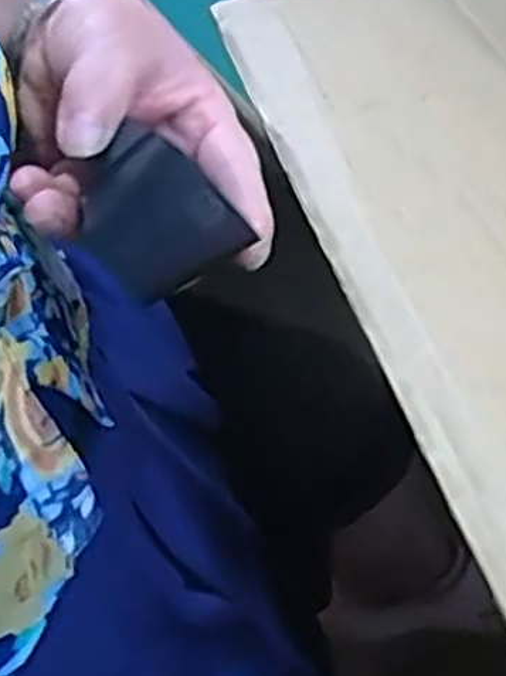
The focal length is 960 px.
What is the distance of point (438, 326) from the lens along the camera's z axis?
1.121 ft

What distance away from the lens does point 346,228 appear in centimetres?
37.8

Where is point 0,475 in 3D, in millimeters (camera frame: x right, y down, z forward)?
(-87, 47, 348)

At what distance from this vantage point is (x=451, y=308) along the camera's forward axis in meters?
0.347

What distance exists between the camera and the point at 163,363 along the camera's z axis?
0.545 m

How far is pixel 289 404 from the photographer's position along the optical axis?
71.0 cm

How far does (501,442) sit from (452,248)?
9.2 centimetres

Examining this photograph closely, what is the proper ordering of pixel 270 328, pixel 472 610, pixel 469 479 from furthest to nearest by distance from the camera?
pixel 472 610, pixel 270 328, pixel 469 479

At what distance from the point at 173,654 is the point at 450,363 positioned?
0.213 meters

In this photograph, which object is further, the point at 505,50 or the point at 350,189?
the point at 505,50

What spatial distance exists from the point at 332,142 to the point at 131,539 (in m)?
0.205

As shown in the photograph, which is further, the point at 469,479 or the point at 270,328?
the point at 270,328

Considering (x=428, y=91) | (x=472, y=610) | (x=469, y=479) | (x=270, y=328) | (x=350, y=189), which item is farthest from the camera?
(x=472, y=610)

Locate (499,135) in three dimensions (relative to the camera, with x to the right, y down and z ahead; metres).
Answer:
(0.110, -0.090, 0.419)

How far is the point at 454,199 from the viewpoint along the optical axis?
385mm

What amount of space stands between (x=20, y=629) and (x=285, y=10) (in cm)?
30.8

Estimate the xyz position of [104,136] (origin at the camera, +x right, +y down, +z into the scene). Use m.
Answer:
(-0.046, -0.062, 0.296)

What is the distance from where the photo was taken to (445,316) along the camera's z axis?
13.55 inches

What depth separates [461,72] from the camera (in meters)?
0.455

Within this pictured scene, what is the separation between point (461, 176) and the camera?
1.290 ft

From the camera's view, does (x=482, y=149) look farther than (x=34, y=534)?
Yes

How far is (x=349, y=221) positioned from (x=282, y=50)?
122mm

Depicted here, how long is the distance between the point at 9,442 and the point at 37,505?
1.02 inches
